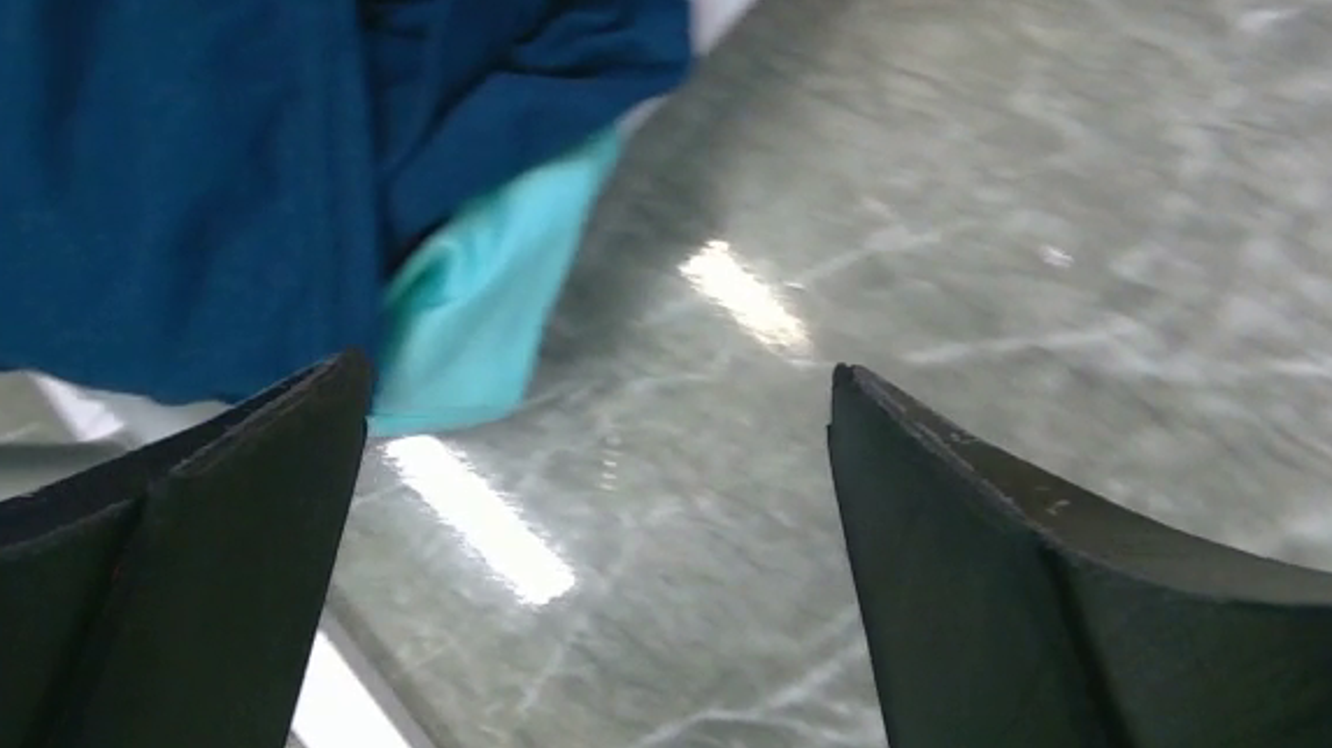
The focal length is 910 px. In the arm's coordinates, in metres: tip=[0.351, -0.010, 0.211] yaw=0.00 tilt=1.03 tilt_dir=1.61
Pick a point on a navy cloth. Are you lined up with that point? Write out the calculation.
Navy cloth: at (245, 3)
Spot straight below the gripper: (653, 399)
Error right in the image ~ -0.091 m
Error up in the image ~ 0.091 m
Image right, in the arm's axes = (cos(yaw), sin(yaw)) = (cos(0.00), sin(0.00)) = (1.000, 0.000)
Image up, in the arm's axes = (-sin(yaw), cos(yaw)) = (0.000, 1.000)
Move = error right * image right + error up * image up = -0.091 * (1.000, 0.000) + 0.091 * (0.000, 1.000) = (-0.091, 0.091) m
New position = tip + move = (0.351, -0.010) + (-0.091, 0.091) = (0.260, 0.081) m
Length of the move = sqrt((-0.091)**2 + 0.091**2) = 0.129 m
Lined up (within 0.02 m)? 0.129 >= 0.02, so no
